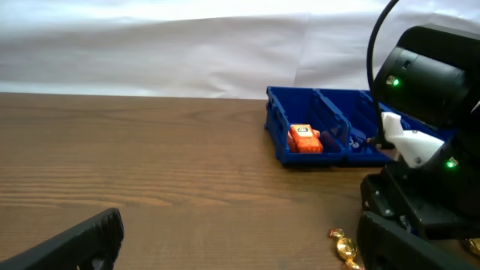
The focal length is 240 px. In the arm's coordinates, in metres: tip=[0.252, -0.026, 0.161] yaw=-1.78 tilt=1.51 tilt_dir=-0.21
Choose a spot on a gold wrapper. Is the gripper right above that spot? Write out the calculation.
Gold wrapper: at (346, 246)
Going straight down, the gripper lands: below the image
Offset right in the image ≈ 0.128 m
Offset up in the image ≈ 0.113 m
Image right, in the arm's axes = (cos(yaw), sin(yaw)) = (cos(-1.78), sin(-1.78)) = (-0.208, -0.978)
Image up, in the arm's axes = (-sin(yaw), cos(yaw)) = (0.978, -0.208)
Move = offset right × image right + offset up × image up = 0.128 × (-0.208, -0.978) + 0.113 × (0.978, -0.208) = (0.084, -0.149) m
New position = tip + move = (0.252, -0.026) + (0.084, -0.149) = (0.336, -0.175) m
Length of the move = √(0.084² + (-0.149)²) = 0.171 m
Lined up (within 0.02 m)? 0.171 ≥ 0.02, so no
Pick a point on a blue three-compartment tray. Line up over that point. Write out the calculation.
Blue three-compartment tray: at (337, 111)
Going straight down, the gripper lands: below the image
Offset right in the image ≈ 0.156 m
Offset up in the image ≈ 0.312 m
Image right, in the arm's axes = (cos(yaw), sin(yaw)) = (cos(-1.78), sin(-1.78)) = (-0.208, -0.978)
Image up, in the arm's axes = (-sin(yaw), cos(yaw)) = (0.978, -0.208)
Move = offset right × image right + offset up × image up = 0.156 × (-0.208, -0.978) + 0.312 × (0.978, -0.208) = (0.273, -0.217) m
New position = tip + move = (0.252, -0.026) + (0.273, -0.217) = (0.525, -0.243) m
Length of the move = √(0.273² + (-0.217)²) = 0.349 m
Lined up before the move (within 0.02 m)? 0.349 ≥ 0.02, so no
